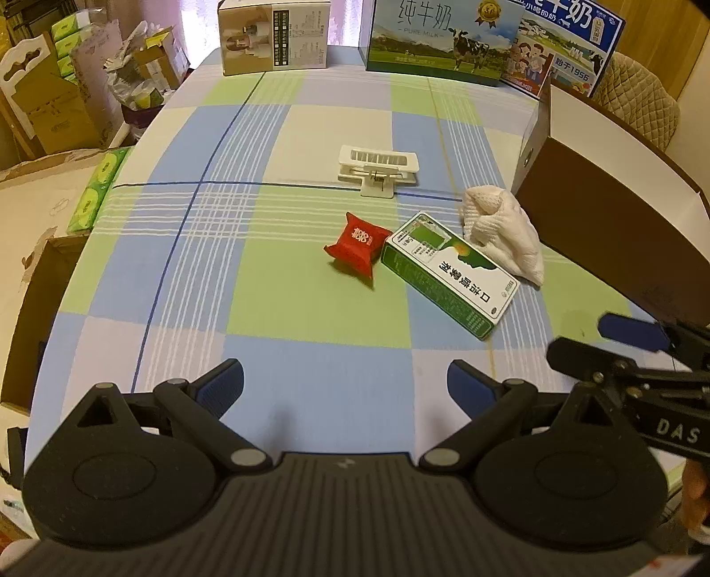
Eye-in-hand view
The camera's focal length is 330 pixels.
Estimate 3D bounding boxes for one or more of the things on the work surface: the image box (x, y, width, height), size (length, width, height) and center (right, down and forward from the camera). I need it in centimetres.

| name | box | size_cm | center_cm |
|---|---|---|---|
| green and white box | [381, 212, 139, 128] | [11.1, 5.7, 3.0] | [8.0, -1.1, 27.5] |
| red candy packet | [324, 212, 68, 66] | [4.9, 4.1, 2.3] | [0.3, -3.6, 28.5] |

